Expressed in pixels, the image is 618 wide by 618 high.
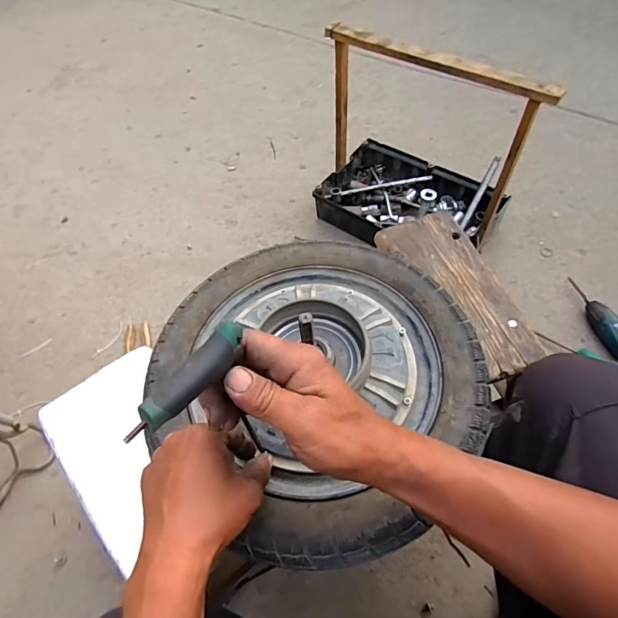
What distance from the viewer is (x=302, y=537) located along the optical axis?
36.9 cm

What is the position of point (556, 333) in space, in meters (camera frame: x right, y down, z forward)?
(0.465, 0.046, 0.815)

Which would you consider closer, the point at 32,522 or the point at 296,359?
the point at 296,359

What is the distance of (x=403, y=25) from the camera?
4.608 ft

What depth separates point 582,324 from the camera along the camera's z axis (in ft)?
2.643

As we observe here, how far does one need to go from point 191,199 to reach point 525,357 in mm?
818

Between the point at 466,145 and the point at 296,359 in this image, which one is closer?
the point at 296,359

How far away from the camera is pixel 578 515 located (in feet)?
0.925

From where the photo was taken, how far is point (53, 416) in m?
0.497

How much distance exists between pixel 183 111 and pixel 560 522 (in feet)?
4.145

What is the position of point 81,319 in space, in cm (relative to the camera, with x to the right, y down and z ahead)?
(-46.1, 2.2, 88.0)

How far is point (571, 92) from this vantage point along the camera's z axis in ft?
3.820

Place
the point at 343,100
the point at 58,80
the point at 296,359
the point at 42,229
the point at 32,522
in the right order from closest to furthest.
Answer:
the point at 296,359 < the point at 32,522 < the point at 343,100 < the point at 42,229 < the point at 58,80

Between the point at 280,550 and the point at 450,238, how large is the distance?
1.484 feet

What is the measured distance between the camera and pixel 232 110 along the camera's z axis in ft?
3.920

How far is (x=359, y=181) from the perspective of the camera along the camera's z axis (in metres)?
1.004

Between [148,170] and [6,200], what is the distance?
1.166ft

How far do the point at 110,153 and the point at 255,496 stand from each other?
108.1 cm

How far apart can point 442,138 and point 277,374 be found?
1.003 metres

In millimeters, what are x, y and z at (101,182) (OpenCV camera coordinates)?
(-520, -317, 1086)

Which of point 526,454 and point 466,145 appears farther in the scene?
point 466,145

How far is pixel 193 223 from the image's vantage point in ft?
3.294

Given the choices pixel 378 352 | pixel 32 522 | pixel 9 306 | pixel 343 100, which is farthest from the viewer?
pixel 9 306
